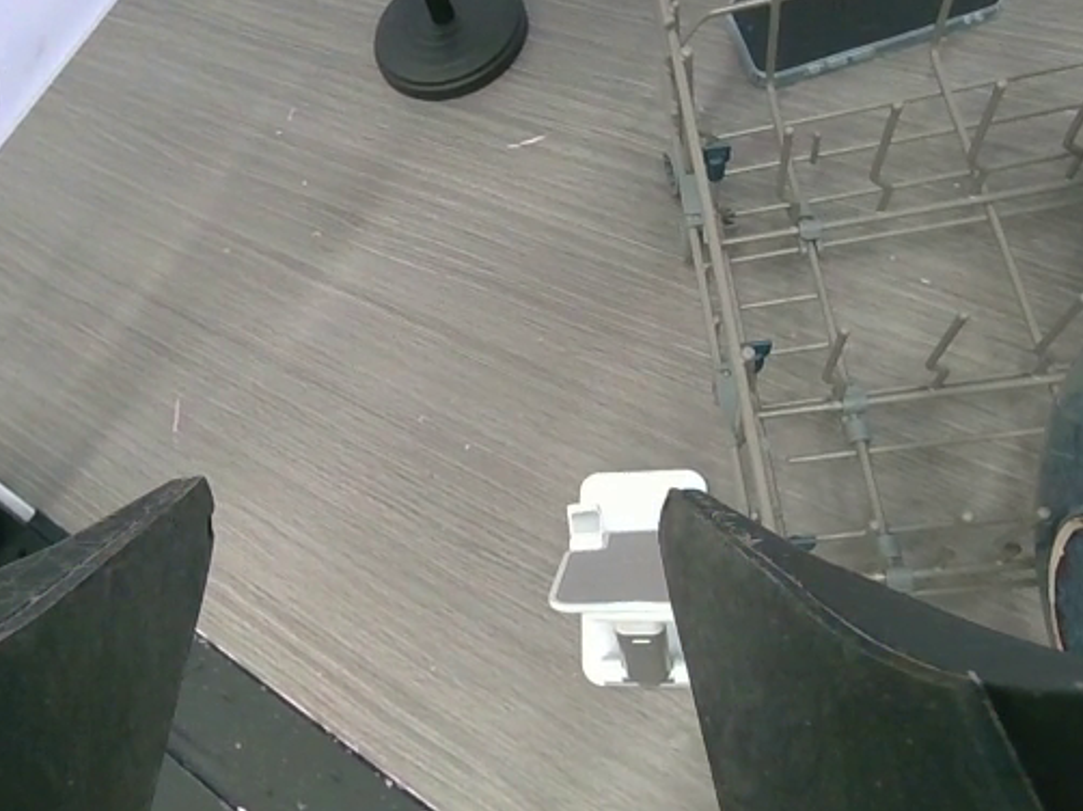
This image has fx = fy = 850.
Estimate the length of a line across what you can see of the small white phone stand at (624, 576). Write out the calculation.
Actual size ≈ 11.3 cm
Edges: (614, 688), (634, 471)
Size in pixels = √((634 - 614)² + (688 - 471)²) = 218 px
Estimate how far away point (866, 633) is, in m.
0.082
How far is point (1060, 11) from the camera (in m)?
0.490
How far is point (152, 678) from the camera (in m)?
0.123
